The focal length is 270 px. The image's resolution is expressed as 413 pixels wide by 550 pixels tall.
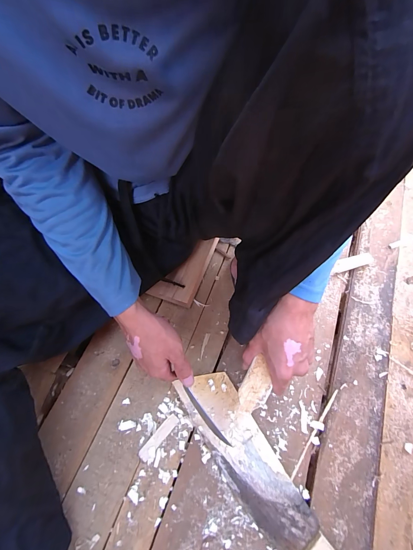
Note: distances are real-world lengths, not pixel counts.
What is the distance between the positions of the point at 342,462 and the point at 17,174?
605mm

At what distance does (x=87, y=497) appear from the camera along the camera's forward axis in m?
0.41

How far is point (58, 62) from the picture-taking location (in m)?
0.19

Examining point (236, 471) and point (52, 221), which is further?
point (236, 471)

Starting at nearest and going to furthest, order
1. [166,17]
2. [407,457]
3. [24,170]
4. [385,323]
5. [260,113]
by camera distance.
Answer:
[260,113] < [166,17] < [24,170] < [407,457] < [385,323]

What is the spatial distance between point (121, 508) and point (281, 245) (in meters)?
0.46

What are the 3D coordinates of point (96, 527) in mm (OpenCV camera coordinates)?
(-164, 378, 400)

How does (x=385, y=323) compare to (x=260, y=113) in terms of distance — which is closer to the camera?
(x=260, y=113)

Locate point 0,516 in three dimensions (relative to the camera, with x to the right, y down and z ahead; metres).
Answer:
(-0.228, 0.268, 0.297)

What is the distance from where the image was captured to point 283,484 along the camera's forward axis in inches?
15.78

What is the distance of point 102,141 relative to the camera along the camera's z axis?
0.802 ft

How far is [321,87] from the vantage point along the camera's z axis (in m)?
0.13

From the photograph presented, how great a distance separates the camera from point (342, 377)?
1.593 feet

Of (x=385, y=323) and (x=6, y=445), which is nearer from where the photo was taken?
(x=6, y=445)

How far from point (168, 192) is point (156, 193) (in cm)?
1.6

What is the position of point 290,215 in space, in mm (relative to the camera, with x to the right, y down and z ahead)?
(68, -48, 215)

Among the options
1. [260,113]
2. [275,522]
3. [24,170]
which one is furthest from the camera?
[275,522]

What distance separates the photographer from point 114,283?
1.100 ft

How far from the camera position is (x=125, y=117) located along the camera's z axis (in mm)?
225

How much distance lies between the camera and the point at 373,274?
1.885 ft

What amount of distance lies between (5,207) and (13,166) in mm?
69

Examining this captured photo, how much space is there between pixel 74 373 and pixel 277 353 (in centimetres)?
38.0

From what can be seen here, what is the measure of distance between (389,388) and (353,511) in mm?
202
